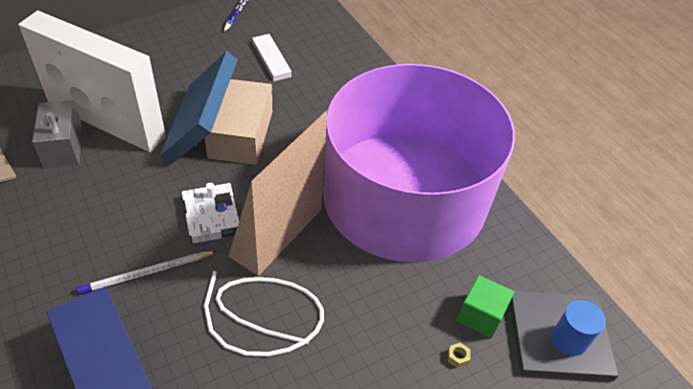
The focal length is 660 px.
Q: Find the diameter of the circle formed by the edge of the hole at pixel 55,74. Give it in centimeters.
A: 3.0 cm
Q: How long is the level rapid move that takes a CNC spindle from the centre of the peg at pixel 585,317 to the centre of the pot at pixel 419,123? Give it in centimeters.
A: 23.6 cm
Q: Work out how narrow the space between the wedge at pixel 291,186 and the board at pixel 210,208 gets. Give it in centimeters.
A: 0.8 cm
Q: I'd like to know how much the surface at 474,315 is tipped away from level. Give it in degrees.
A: 90°
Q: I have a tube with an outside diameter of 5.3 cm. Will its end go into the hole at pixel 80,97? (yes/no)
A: no
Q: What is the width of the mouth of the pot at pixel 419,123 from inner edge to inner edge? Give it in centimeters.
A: 18.6 cm
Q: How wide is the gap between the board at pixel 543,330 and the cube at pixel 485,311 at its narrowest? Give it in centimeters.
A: 0.5 cm
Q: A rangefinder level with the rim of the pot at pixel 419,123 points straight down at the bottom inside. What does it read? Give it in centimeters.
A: 10.6 cm
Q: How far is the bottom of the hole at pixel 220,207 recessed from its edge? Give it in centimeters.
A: 0.5 cm
